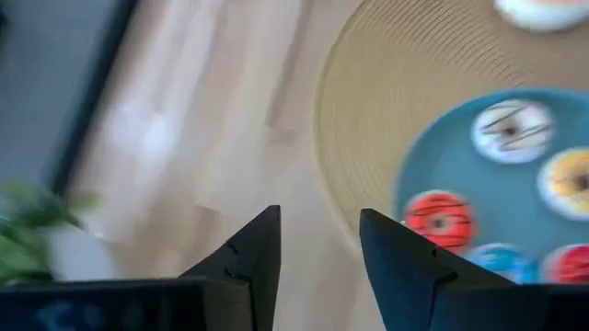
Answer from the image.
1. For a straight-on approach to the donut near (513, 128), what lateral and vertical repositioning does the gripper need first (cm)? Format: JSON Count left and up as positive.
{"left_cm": -14.9, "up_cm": 0.9}
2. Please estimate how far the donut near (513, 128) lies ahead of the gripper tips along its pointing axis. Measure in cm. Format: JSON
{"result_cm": 11.8}
